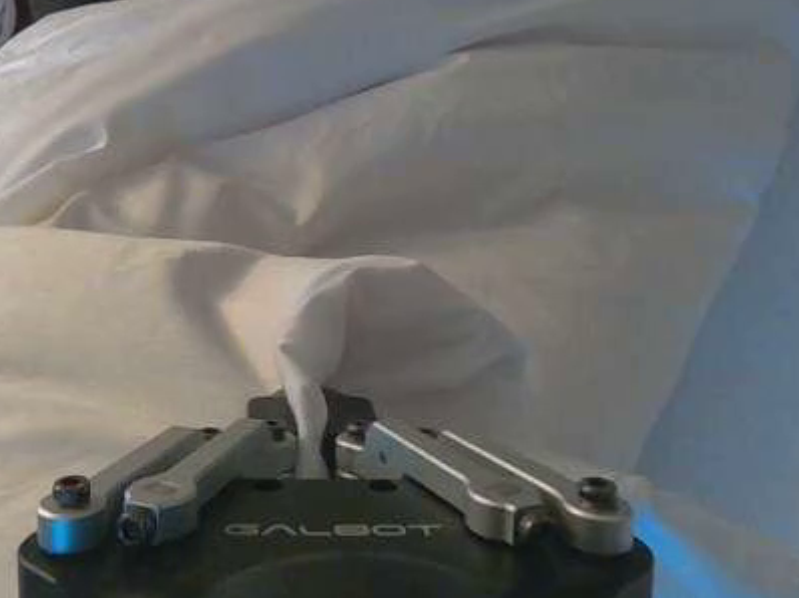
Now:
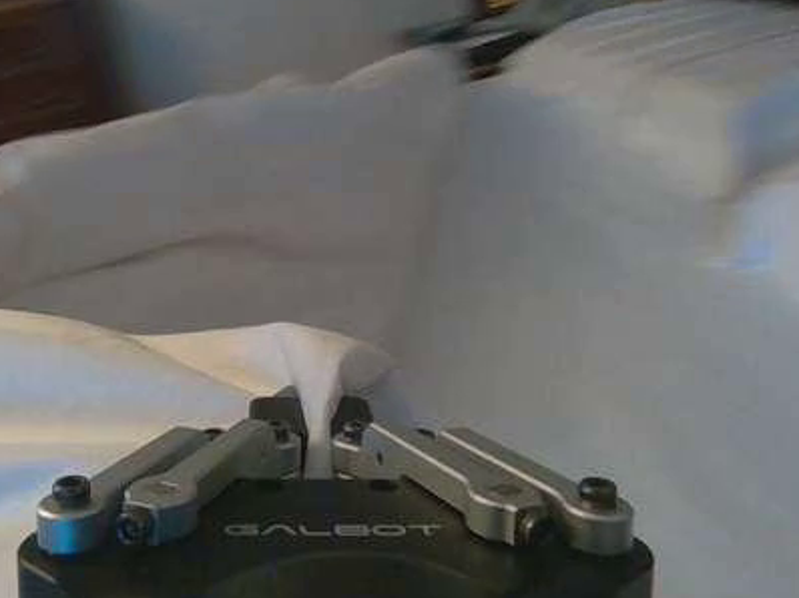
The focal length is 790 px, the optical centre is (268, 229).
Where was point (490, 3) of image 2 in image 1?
out of view
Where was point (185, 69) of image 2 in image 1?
out of view
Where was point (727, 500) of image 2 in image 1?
out of view
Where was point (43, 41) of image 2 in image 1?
out of view
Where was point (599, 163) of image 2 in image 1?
out of view
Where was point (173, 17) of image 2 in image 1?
out of view
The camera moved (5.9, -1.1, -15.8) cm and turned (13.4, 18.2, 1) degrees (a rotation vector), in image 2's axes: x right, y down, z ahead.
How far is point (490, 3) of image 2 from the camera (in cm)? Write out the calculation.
In image 1: out of view, so can't triangulate
Depth: about 219.0 cm
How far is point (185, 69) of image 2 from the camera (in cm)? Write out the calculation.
In image 1: out of view, so can't triangulate
Depth: about 345.8 cm
